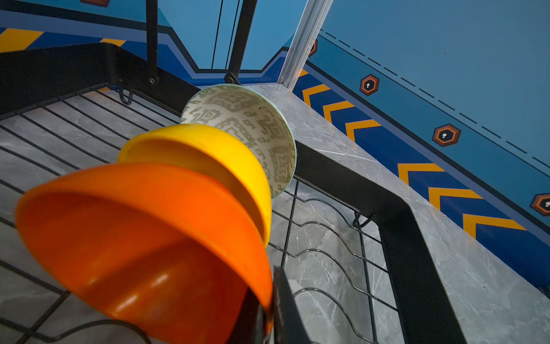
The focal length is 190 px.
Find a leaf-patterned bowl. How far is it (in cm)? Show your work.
Pixel: (230, 108)
Endpoints: (200, 90), (294, 169)
Size in pixels = √((294 - 200)² + (169 - 90)²) = 123 px
Actual size ≈ 11.0 cm
Distance = focal length · actual size / size in pixels = 190 · 11.0 / 123 = 17.0 cm
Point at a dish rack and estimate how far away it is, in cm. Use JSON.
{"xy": [69, 122], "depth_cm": 21.0}
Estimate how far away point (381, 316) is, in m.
0.202
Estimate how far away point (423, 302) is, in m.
0.170
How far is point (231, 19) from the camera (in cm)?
37.9
